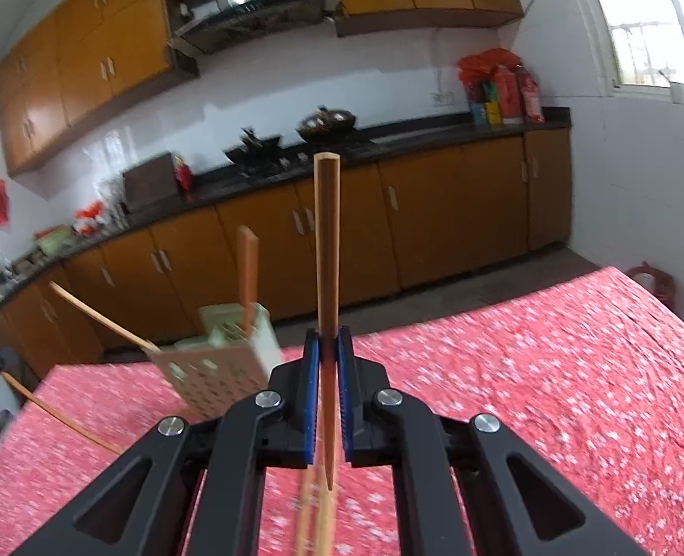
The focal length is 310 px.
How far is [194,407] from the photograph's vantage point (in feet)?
1.04

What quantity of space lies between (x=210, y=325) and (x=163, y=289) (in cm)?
137.3

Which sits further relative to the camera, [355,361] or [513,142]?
[513,142]

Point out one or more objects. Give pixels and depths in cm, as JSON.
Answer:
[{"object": "kitchen cabinets", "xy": [431, 217], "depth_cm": 142.2}]

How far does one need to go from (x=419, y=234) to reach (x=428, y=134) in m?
0.55

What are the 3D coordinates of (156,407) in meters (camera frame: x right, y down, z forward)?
(-0.270, 0.196, 0.378)

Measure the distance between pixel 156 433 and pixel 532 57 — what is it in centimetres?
216.5

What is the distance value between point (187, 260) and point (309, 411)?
4.960ft

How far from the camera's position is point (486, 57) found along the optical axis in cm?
140.5

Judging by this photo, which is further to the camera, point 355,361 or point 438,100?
point 438,100

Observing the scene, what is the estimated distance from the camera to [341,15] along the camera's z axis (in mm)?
1194

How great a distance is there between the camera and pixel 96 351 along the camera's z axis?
1500 millimetres

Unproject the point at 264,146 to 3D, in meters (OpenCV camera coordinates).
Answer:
(-0.366, -0.622, 1.370)

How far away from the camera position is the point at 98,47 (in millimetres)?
972

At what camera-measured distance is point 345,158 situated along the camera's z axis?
1287 millimetres

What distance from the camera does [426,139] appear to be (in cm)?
133.7

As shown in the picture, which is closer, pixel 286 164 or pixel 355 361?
pixel 355 361

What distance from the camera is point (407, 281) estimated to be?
5.143ft
